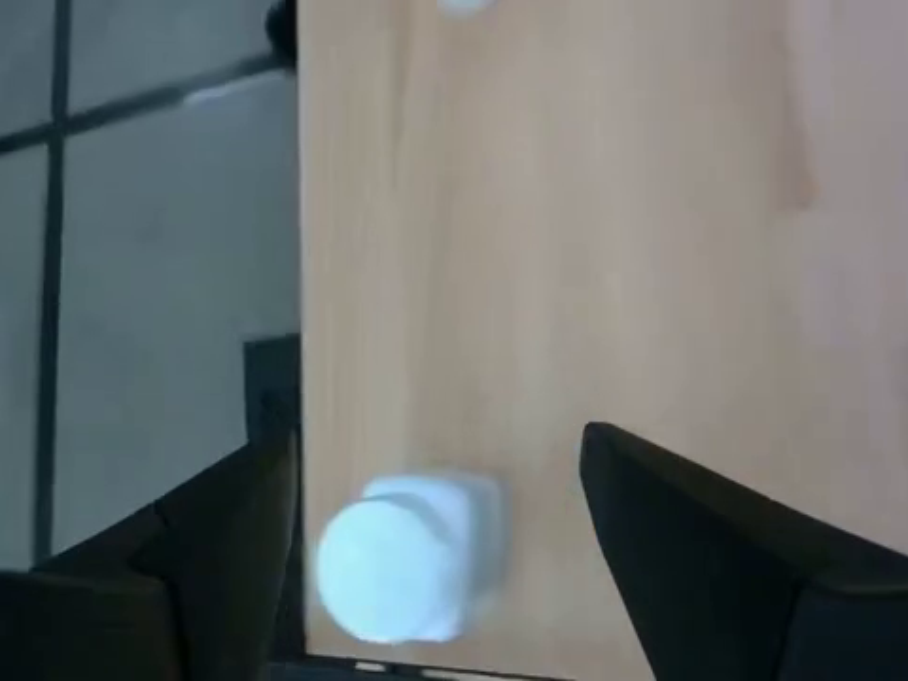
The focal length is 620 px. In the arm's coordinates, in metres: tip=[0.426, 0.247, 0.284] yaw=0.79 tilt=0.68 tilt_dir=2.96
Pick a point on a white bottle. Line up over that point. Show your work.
White bottle: pixel (407, 568)
Spot straight below the gripper: (560, 460)
Gap right in the image: about -0.030 m
Gap up in the image: about -0.030 m
Image right, in the arm's axes = (cos(yaw), sin(yaw)) = (cos(0.79), sin(0.79)) = (0.704, 0.710)
Image up, in the arm's axes = (-sin(yaw), cos(yaw)) = (-0.710, 0.704)
Move = gap right * image right + gap up * image up = -0.030 * (0.704, 0.710) + (-0.030) * (-0.710, 0.704) = (0.000, -0.042) m
Goal = tip + move = (0.426, 0.247) + (0.000, -0.042) = (0.426, 0.205) m
Length of the move = sqrt(0.000^2 + (-0.042)^2) = 0.042 m
Lined up already (within 0.02 m)? 0.042 >= 0.02, so no
